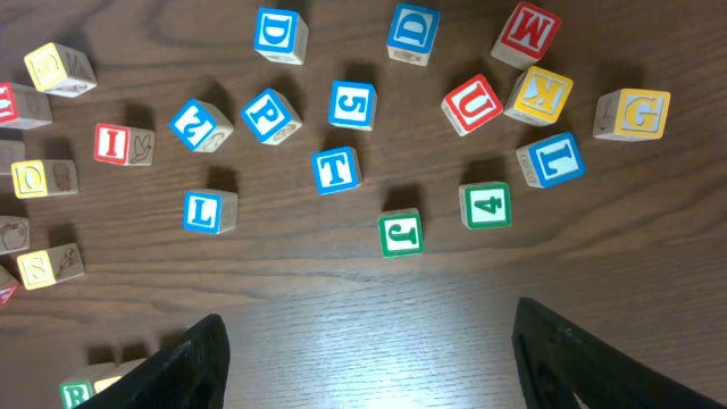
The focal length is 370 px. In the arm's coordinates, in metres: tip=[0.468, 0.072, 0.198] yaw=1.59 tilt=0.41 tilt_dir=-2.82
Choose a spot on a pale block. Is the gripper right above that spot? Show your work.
Pale block: pixel (51, 266)
Spot straight below the gripper: (391, 241)
Offset right in the picture ≈ -0.285 m
Offset up in the picture ≈ -0.030 m
Picture right, in the arm's axes = (cos(yaw), sin(yaw)) = (cos(1.59), sin(1.59)) = (-0.019, 1.000)
Picture up, in the arm's axes = (-sin(yaw), cos(yaw)) = (-1.000, -0.019)
Move = offset right * picture right + offset up * picture up = -0.285 * (-0.019, 1.000) + (-0.030) * (-1.000, -0.019) = (0.035, -0.284) m
New position = tip + move = (0.468, 0.072) + (0.035, -0.284) = (0.503, -0.212) m
Length of the move = sqrt(0.035^2 + (-0.284)^2) = 0.286 m
Lined up (within 0.02 m)? 0.286 >= 0.02, so no
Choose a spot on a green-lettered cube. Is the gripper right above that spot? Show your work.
Green-lettered cube: pixel (483, 197)
Spot straight below the gripper: (391, 241)
Offset right in the picture ≈ 0.063 m
Offset up in the picture ≈ 0.033 m
Picture right, in the arm's axes = (cos(yaw), sin(yaw)) = (cos(1.59), sin(1.59)) = (-0.019, 1.000)
Picture up, in the arm's axes = (-sin(yaw), cos(yaw)) = (-1.000, -0.019)
Move = offset right * picture right + offset up * picture up = 0.063 * (-0.019, 1.000) + 0.033 * (-1.000, -0.019) = (-0.034, 0.062) m
New position = tip + move = (0.468, 0.072) + (-0.034, 0.062) = (0.434, 0.134) m
Length of the move = sqrt((-0.034)^2 + 0.062^2) = 0.071 m
Lined up (within 0.02 m)? 0.071 >= 0.02, so no
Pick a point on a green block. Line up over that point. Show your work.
Green block: pixel (76, 391)
Spot straight below the gripper: (391, 241)
Offset right in the picture ≈ -0.269 m
Offset up in the picture ≈ -0.139 m
Picture right, in the arm's axes = (cos(yaw), sin(yaw)) = (cos(1.59), sin(1.59)) = (-0.019, 1.000)
Picture up, in the arm's axes = (-sin(yaw), cos(yaw)) = (-1.000, -0.019)
Move = offset right * picture right + offset up * picture up = -0.269 * (-0.019, 1.000) + (-0.139) * (-1.000, -0.019) = (0.144, -0.266) m
New position = tip + move = (0.468, 0.072) + (0.144, -0.266) = (0.612, -0.194) m
Length of the move = sqrt(0.144^2 + (-0.266)^2) = 0.302 m
Lined up before moving (within 0.02 m)? 0.302 >= 0.02, so no
